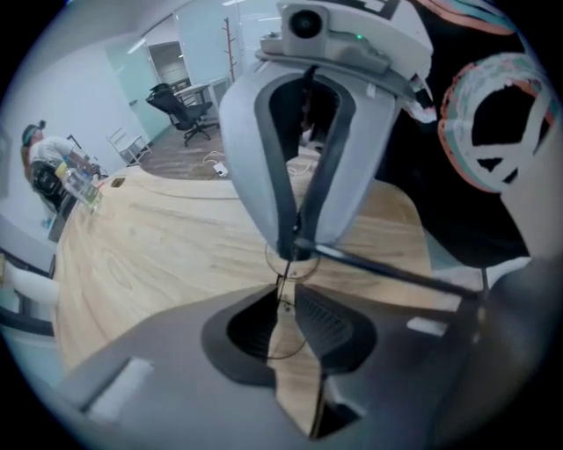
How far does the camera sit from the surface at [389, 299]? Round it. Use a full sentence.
From the viewpoint of this photo, the surface at [389, 299] is 11 cm away.
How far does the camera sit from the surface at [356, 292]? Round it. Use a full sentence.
From the viewpoint of this photo, the surface at [356, 292] is 12 cm away.
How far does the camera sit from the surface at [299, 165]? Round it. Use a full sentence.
From the viewpoint of this photo, the surface at [299, 165] is 131 cm away.
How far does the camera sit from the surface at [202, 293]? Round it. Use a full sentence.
From the viewpoint of this photo, the surface at [202, 293] is 13 cm away.
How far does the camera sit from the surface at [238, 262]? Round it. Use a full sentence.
From the viewpoint of this photo, the surface at [238, 262] is 14 cm away.
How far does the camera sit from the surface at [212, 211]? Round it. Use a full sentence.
From the viewpoint of this photo, the surface at [212, 211] is 18 cm away.
